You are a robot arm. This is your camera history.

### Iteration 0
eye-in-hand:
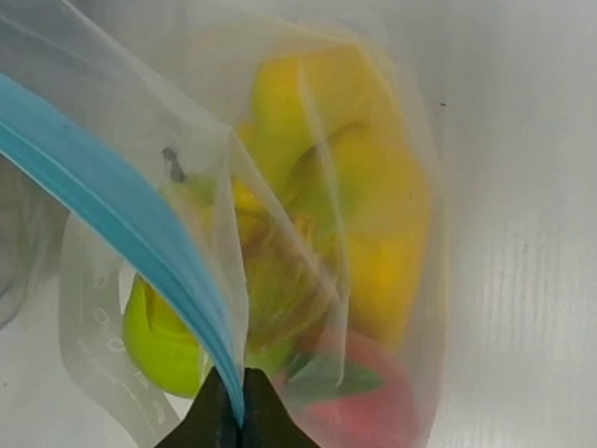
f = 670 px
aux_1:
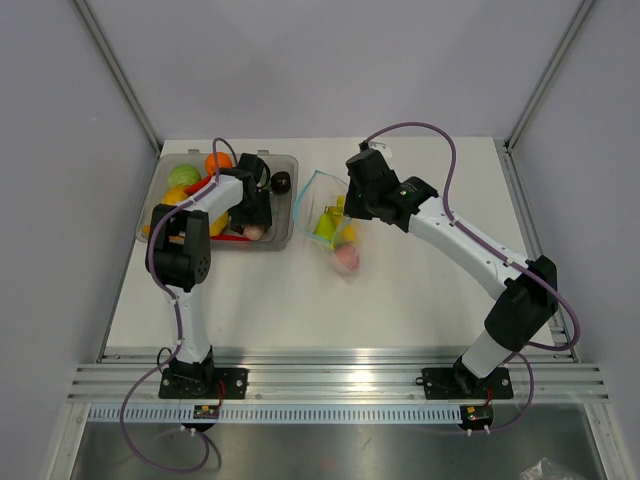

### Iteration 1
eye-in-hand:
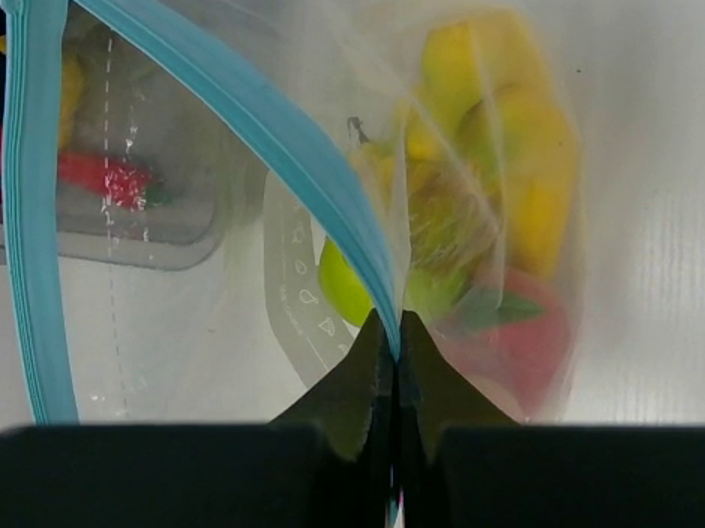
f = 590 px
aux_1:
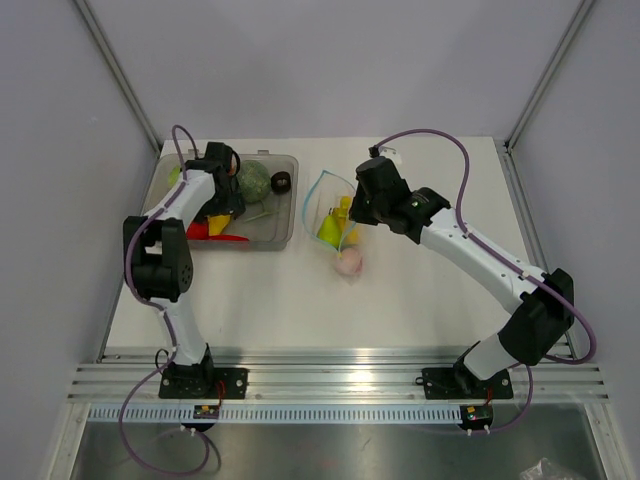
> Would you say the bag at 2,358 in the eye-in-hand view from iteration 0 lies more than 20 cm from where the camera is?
yes
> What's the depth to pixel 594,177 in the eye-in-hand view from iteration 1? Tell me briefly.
Close to 31.7 cm.
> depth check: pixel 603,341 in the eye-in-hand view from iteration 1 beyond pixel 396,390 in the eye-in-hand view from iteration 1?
yes
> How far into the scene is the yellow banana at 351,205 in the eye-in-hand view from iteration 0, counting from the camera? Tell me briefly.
Roughly 32.4 cm.
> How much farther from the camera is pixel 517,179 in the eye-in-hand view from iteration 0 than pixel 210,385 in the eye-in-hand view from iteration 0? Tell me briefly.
Around 20.4 cm, I think.
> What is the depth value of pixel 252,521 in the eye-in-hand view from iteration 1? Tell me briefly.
3.1 cm or so.
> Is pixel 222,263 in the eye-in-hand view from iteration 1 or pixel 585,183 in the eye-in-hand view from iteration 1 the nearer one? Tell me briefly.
That would be pixel 585,183 in the eye-in-hand view from iteration 1.
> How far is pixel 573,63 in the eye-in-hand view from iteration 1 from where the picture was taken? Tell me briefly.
Approximately 31.6 cm.
